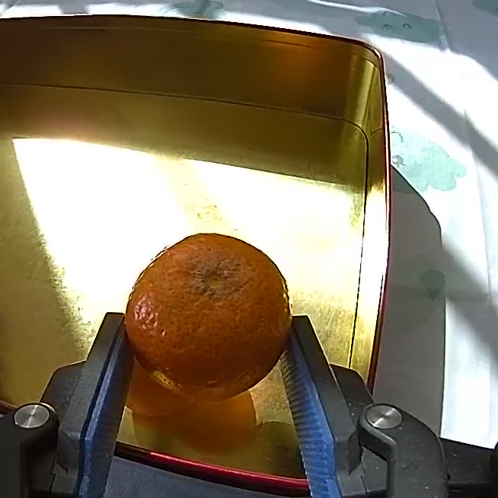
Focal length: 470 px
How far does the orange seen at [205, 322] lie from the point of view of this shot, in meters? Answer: Approximately 0.099m.
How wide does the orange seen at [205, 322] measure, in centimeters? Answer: I'd estimate 3.8cm.
